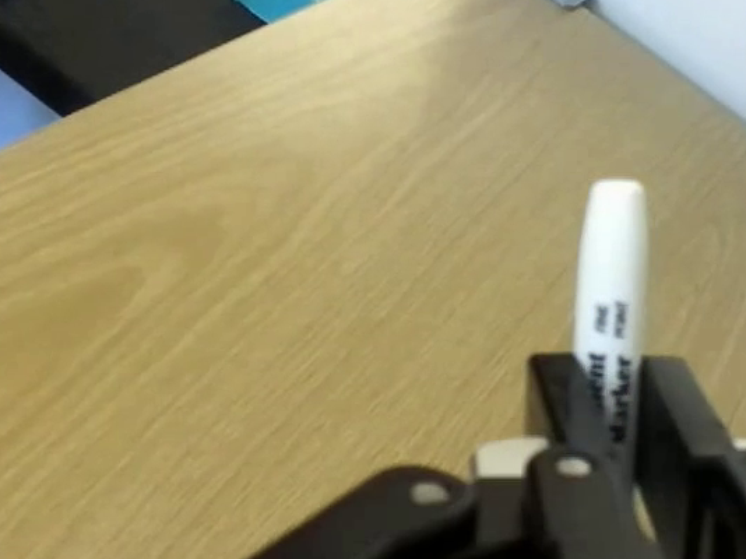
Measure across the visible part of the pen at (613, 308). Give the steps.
Actual size ≈ 1.1 cm
Edges: (574, 306), (644, 310)
Apparent size = √((644 - 574)² + (310 - 306)²) = 70 px
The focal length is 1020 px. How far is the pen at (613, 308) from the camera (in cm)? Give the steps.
Distance from the camera = focal length · actual size / apparent size = 1020 · 1.1 / 70 = 16.0 cm
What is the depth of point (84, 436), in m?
0.39
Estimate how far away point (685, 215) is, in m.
0.71
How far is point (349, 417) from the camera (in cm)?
45.7
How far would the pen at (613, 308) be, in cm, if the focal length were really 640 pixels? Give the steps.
Distance from the camera = focal length · actual size / apparent size = 640 · 1.1 / 70 = 10.1 cm
